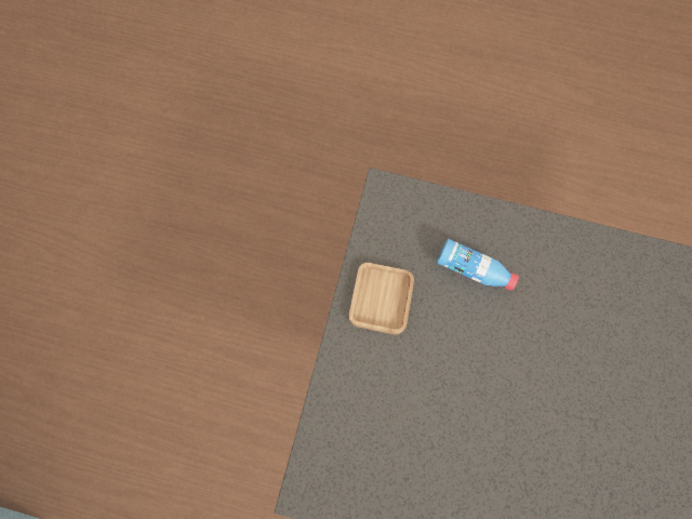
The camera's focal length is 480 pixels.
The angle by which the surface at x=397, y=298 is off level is 0 degrees.
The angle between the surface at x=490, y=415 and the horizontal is 0 degrees.
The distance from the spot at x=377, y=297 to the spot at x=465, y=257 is 175 mm.
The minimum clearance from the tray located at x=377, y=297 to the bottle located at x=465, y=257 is 52 mm.
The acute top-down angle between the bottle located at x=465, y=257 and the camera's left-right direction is 25 degrees.
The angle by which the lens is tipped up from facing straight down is 17 degrees.
